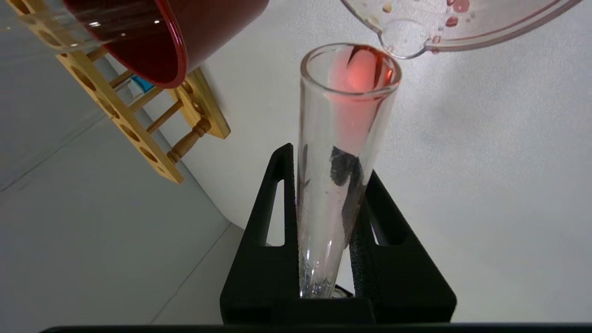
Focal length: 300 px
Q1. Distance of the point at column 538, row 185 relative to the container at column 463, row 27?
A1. 12cm

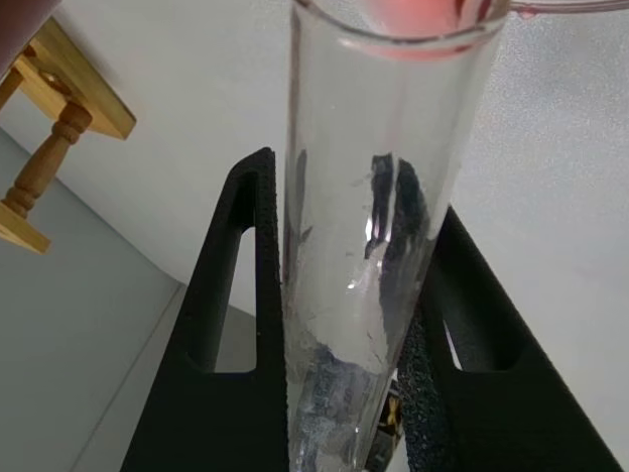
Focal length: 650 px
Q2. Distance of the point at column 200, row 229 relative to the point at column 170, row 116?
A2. 19cm

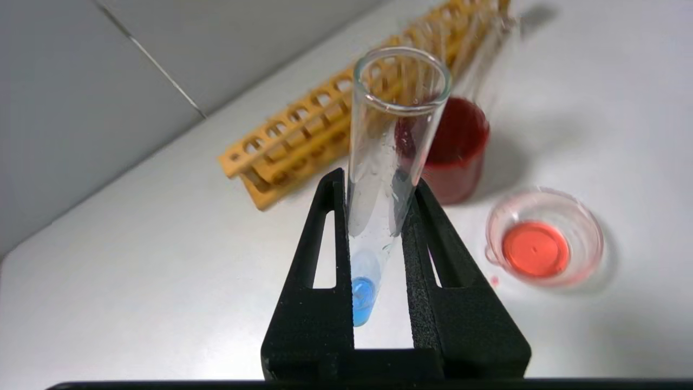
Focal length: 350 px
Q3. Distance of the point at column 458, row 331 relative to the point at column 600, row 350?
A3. 30cm

